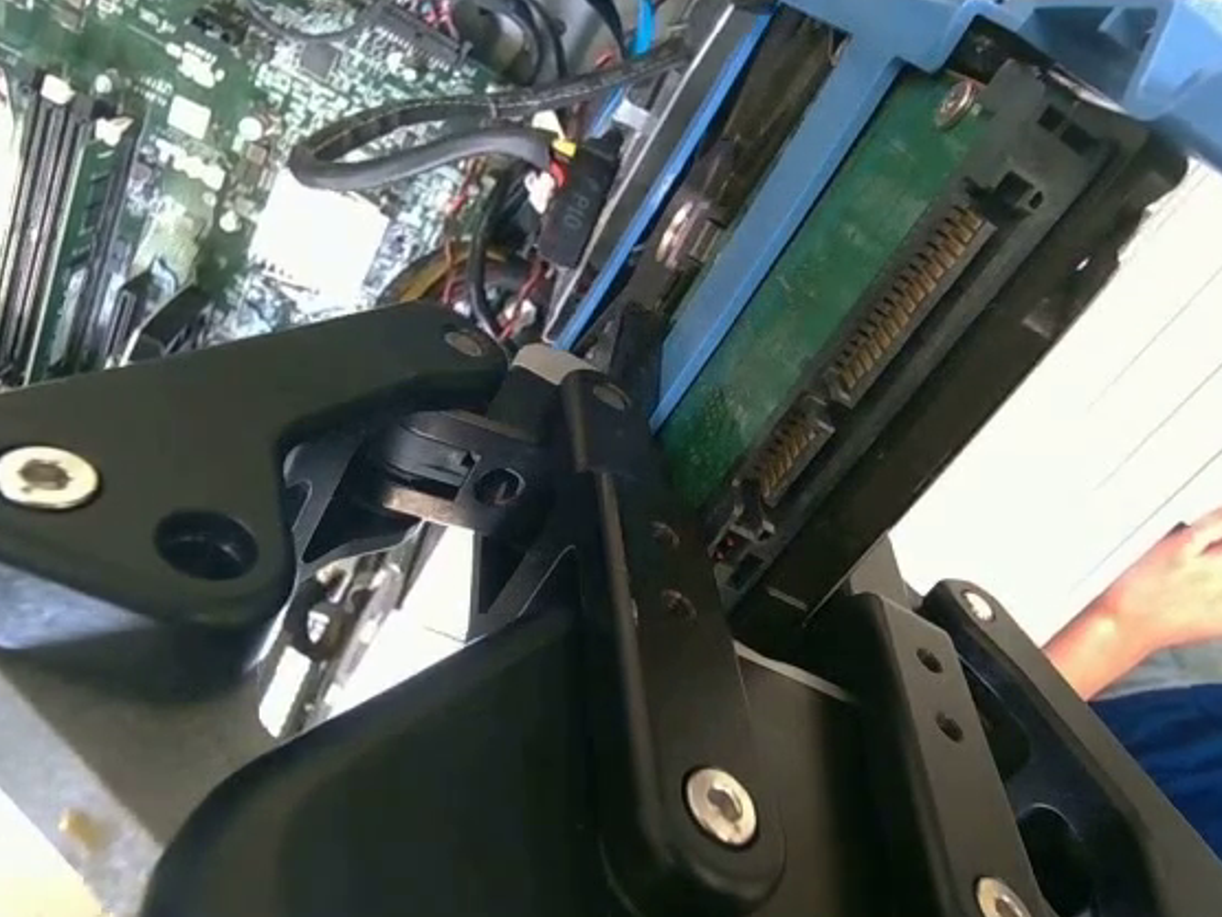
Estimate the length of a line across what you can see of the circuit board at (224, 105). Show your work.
Physical span ~ 17.9 cm
Opposite edges: (16, 134), (484, 70)
Span in the image = sqrt((484 - 16)**2 + (134 - 70)**2) = 472 px
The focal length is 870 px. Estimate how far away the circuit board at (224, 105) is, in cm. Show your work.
Distance from the camera = focal length * physical span / span in the image = 870 * 17.9 / 472 = 33.0 cm
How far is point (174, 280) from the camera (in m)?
0.361
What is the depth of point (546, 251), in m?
0.162
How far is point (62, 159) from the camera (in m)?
0.320
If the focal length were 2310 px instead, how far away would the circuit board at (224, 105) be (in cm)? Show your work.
Distance from the camera = focal length * physical span / span in the image = 2310 * 17.9 / 472 = 87.6 cm
